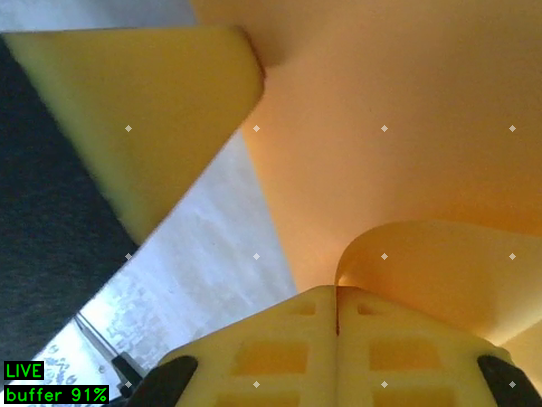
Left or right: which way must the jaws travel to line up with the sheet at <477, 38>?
right
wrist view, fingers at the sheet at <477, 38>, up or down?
up
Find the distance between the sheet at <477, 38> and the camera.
approximately 63 millimeters
